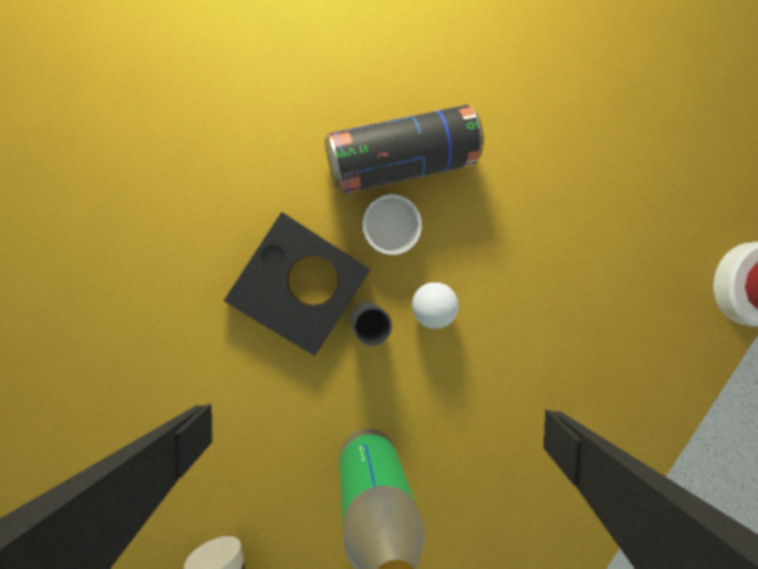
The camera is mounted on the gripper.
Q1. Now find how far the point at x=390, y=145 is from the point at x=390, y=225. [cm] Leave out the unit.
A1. 7.8

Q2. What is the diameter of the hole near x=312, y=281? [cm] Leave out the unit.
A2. 4.6

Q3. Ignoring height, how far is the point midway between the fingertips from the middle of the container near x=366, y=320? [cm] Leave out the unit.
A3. 2.3

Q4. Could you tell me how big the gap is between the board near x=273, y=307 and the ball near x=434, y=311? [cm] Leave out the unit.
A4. 4.8

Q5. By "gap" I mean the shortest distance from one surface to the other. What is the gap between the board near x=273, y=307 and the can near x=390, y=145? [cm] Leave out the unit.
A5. 4.2

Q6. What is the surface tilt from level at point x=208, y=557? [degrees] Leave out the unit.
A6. 90

